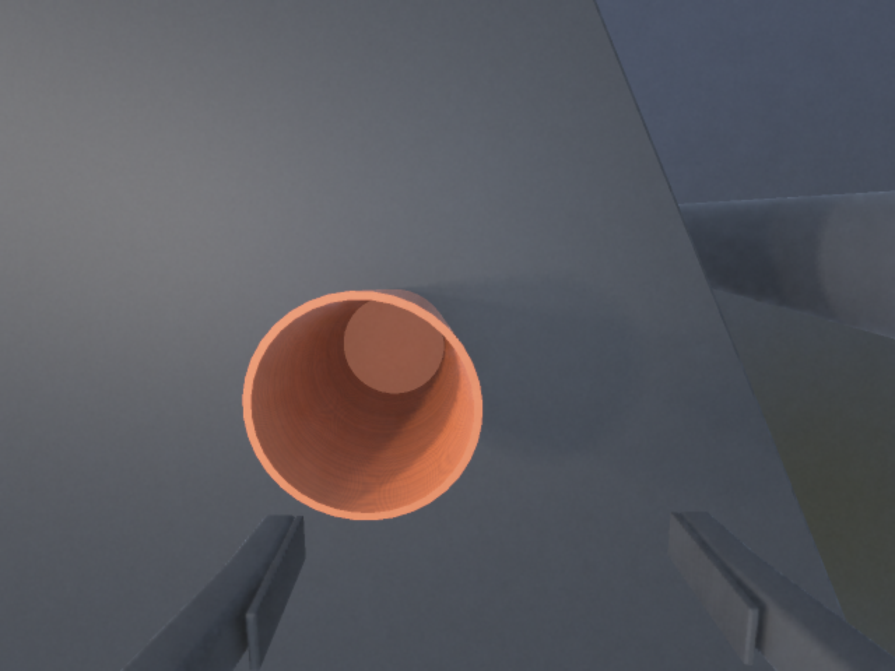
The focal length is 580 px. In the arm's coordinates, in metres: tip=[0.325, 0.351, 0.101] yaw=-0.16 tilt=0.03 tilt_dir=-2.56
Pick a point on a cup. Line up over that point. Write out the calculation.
Cup: pixel (362, 404)
Going straight down, the gripper lands at: (475, 413)
Offset right in the picture ~ -0.055 m
Offset up in the picture ~ -0.025 m
Picture right, in the arm's axes = (cos(yaw), sin(yaw)) = (cos(-0.16), sin(-0.16)) = (0.987, -0.159)
Picture up, in the arm's axes = (-sin(yaw), cos(yaw)) = (0.159, 0.987)
Move = offset right * picture right + offset up * picture up = -0.055 * (0.987, -0.159) + (-0.025) * (0.159, 0.987) = (-0.058, -0.016) m
Goal = tip + move = (0.325, 0.351) + (-0.058, -0.016) = (0.267, 0.335) m
Length of the move = sqrt((-0.058)**2 + (-0.016)**2) = 0.060 m
Lined up already (within 0.02 m)? 0.060 >= 0.02, so no
